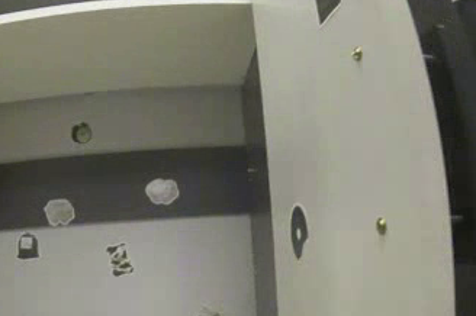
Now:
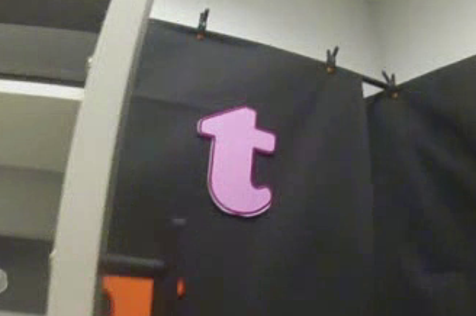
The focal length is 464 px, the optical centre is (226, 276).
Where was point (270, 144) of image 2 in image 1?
hidden
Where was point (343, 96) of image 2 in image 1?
[432, 2]
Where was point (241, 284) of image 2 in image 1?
hidden
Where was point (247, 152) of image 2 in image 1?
hidden
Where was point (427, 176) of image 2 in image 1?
out of view
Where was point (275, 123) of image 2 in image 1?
hidden
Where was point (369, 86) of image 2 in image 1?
out of view
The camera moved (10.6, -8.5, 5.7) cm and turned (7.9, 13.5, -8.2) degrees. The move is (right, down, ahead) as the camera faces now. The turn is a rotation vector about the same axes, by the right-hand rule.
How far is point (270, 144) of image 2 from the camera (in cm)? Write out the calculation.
In image 1: hidden, so can't triangulate
Estimated depth: about 100.4 cm
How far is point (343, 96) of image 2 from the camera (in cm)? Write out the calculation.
In image 1: (432, 2)
Lens distortion: too large to triangulate
Estimated depth: about 113.1 cm
